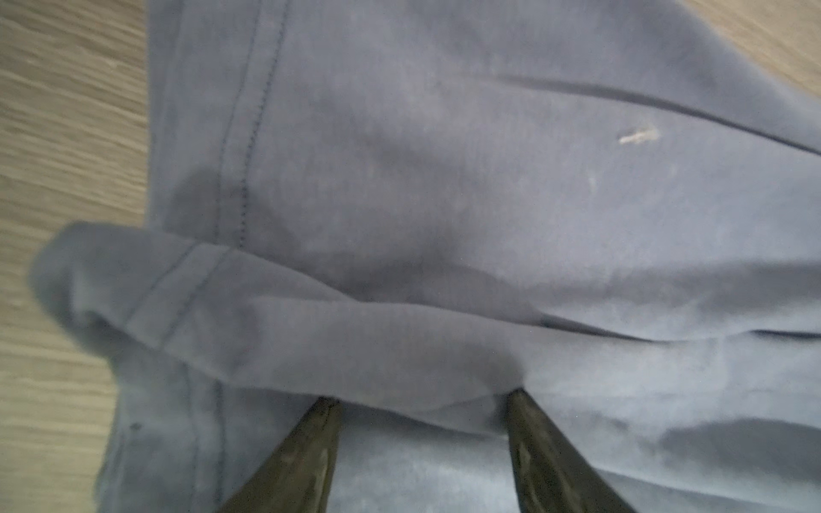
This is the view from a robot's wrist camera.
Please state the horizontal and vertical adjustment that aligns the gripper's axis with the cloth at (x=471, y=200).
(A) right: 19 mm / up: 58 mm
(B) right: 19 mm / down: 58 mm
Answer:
(A)
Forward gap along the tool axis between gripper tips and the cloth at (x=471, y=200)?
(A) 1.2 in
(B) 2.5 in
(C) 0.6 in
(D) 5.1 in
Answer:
(A)
